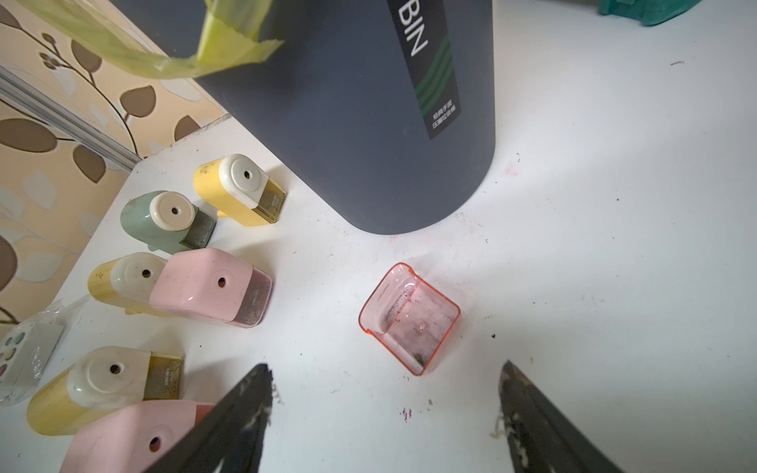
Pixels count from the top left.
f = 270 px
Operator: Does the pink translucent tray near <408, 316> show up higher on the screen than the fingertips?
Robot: yes
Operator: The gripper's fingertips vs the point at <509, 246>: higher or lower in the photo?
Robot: lower
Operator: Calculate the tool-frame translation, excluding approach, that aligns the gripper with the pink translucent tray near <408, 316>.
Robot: right by 1.8 cm, down by 6.6 cm
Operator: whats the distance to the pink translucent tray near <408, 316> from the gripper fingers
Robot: about 12.4 cm
